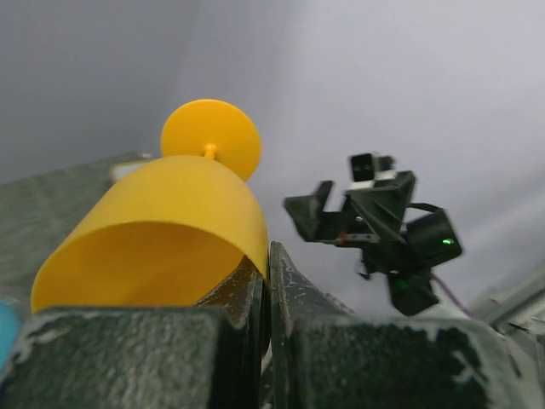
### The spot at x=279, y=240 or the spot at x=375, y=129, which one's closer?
The spot at x=375, y=129.

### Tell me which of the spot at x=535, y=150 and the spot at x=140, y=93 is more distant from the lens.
The spot at x=140, y=93.

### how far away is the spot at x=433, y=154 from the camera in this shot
~28.7 inches.

